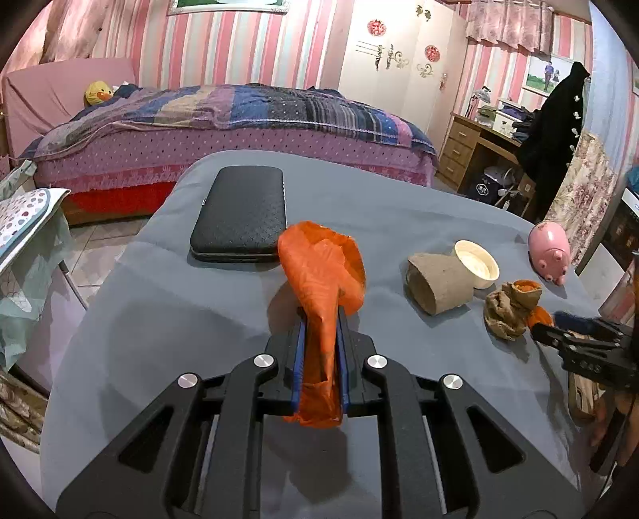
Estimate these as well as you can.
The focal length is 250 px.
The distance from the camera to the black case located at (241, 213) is 21.5 cm.
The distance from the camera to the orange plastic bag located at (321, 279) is 11.6 cm.
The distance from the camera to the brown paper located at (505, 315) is 16.2 cm.
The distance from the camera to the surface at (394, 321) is 16.9 cm.
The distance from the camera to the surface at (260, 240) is 19.2 cm.
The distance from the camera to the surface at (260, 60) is 207.0 cm.
